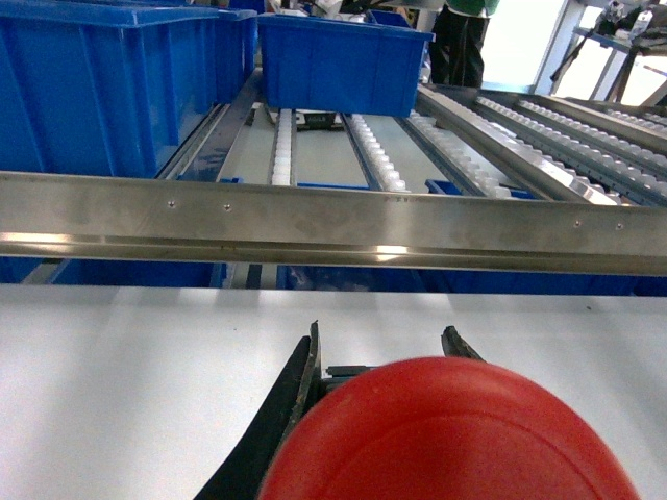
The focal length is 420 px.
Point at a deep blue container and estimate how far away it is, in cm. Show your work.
Location: (325, 65)
Opposite edges: (262, 59), (418, 72)
Span in the image = √((418 − 262)² + (72 − 59)²) = 157 px
True span ≈ 31.9 cm
Depth = focal length × true span / span in the image = 420 × 31.9 / 157 = 85.3 cm
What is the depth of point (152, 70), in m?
0.439
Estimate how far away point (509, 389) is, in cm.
6.7
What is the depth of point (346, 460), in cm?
5.9
